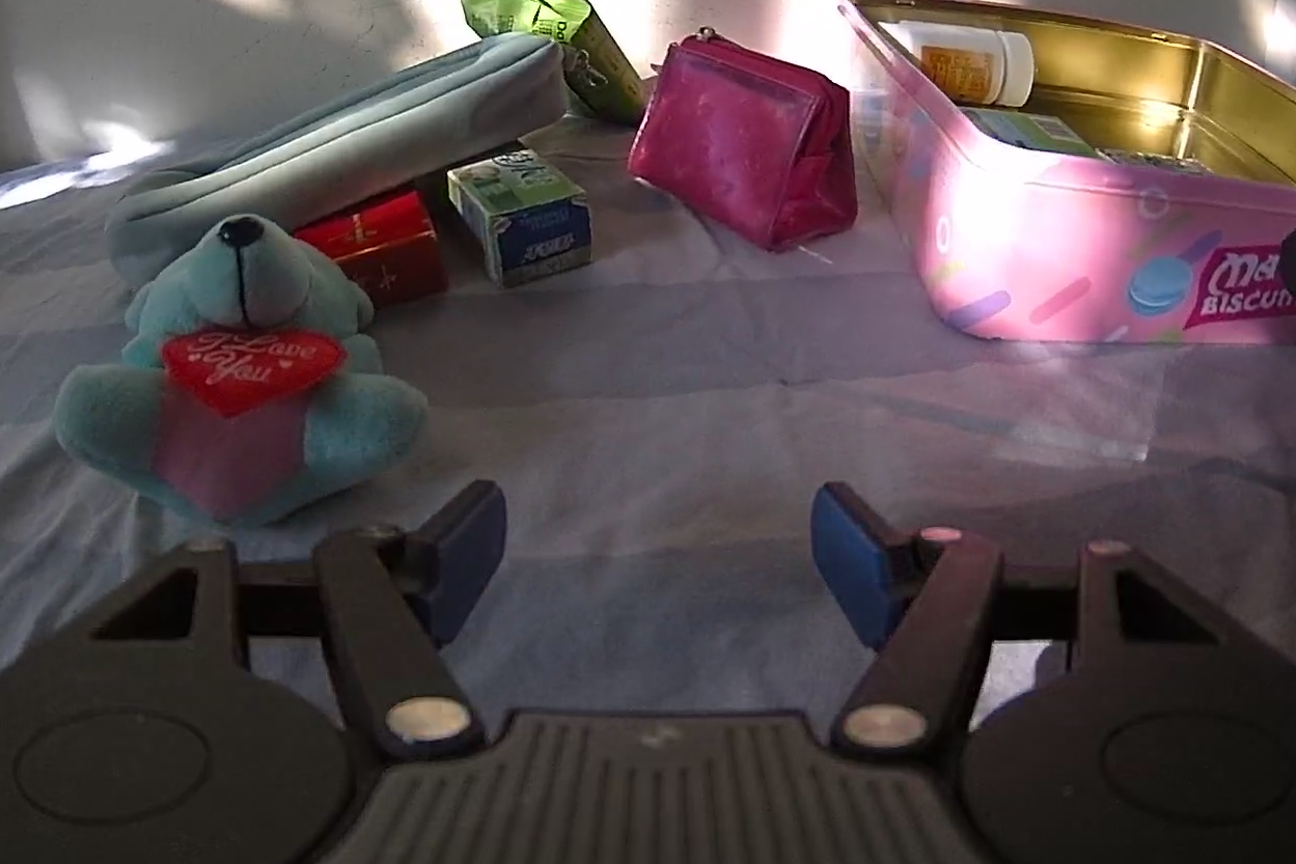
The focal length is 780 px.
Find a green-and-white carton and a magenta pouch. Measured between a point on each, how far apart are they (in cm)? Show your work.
Green-and-white carton: at (525, 216), depth ≈ 28.0 cm
Magenta pouch: at (747, 160), depth ≈ 30.6 cm
Difference across the image ≈ 8.8 cm
Depth difference = 30.6 - 28.0 = 2.6 cm
Straight-line distance = sqrt(difference across the image^2 + depth difference^2) = sqrt(8.8^2 + 2.6^2) = 9.2 cm
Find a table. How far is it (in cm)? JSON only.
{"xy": [674, 398], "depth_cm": 24.0}
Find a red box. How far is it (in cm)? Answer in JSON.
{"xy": [379, 258], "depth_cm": 27.3}
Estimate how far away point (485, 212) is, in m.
0.277
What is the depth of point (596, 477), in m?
0.213
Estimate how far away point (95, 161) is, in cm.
44.4
